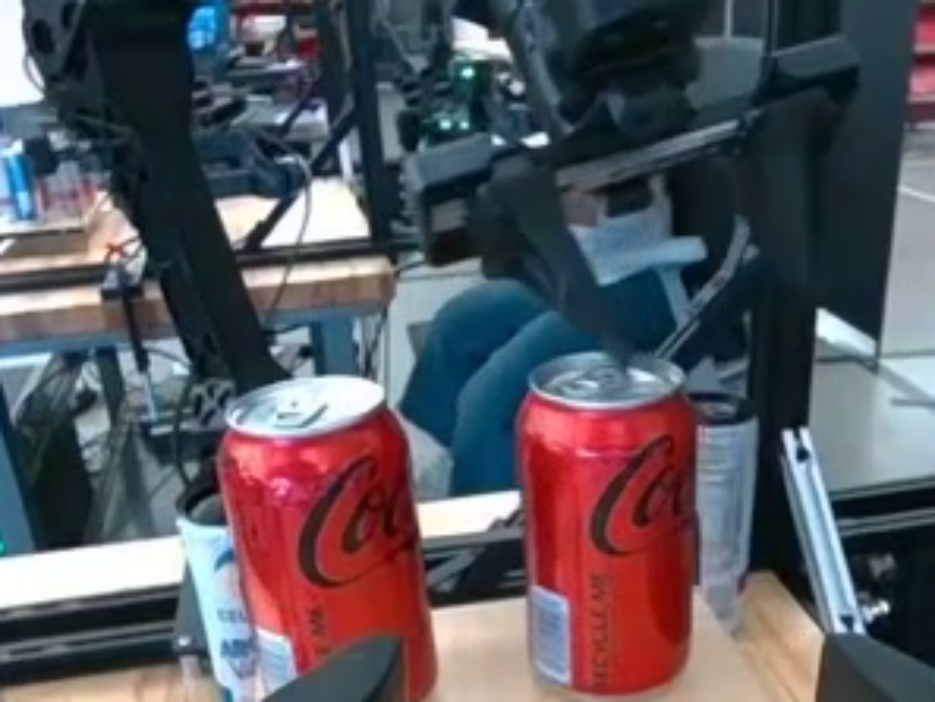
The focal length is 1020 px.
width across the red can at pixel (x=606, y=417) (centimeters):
6.2
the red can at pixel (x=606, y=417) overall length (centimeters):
13.0
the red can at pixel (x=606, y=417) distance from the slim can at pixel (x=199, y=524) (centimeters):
29.3
